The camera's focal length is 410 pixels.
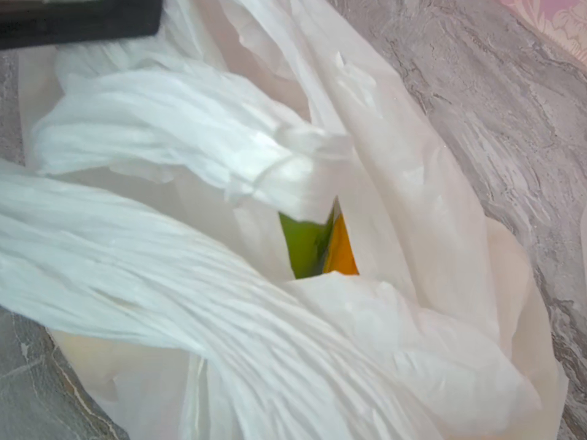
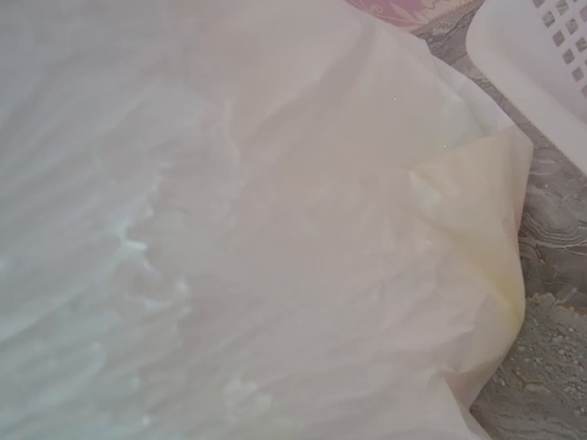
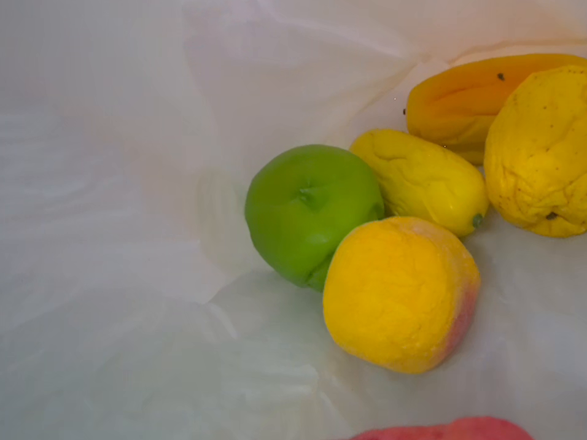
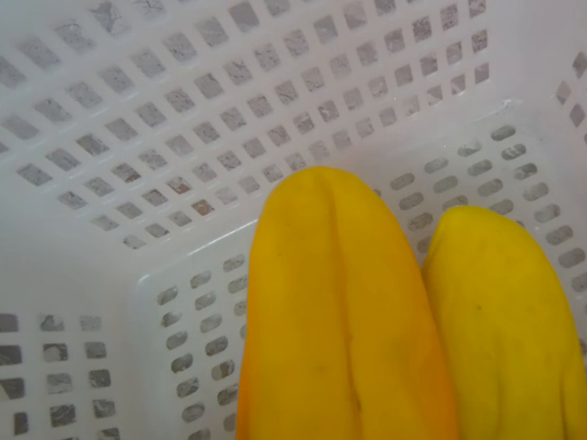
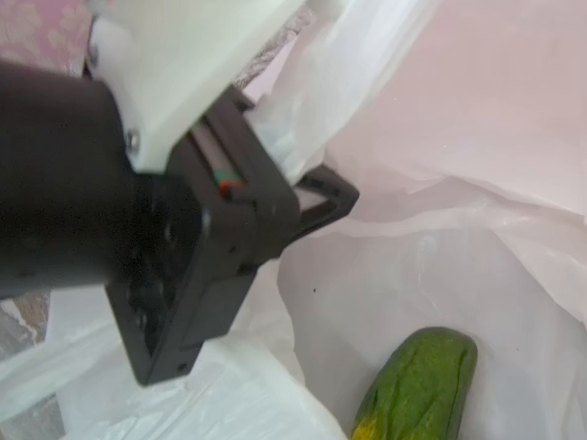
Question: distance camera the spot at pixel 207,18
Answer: 4.5 inches

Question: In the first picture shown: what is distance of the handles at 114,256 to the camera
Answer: 5.5 inches

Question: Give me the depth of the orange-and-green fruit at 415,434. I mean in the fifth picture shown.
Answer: 7.3 inches

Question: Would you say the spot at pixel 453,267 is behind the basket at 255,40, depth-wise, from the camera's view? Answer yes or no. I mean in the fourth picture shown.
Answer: no

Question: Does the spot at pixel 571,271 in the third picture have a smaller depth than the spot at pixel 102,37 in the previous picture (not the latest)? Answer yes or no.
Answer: no

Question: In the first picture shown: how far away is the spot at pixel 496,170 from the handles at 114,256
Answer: 13.7 inches

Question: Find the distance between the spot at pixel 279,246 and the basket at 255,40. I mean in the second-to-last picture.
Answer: 2.5 inches

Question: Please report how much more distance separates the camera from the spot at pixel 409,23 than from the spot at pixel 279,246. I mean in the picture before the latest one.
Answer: 0.9 inches

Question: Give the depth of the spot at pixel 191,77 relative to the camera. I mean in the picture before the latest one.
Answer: 5.6 inches

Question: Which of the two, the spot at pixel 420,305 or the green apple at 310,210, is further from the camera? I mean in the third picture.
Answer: the green apple at 310,210

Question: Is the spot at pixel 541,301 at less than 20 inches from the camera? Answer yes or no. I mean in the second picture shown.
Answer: yes

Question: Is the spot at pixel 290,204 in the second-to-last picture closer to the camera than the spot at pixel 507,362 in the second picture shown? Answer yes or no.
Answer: yes

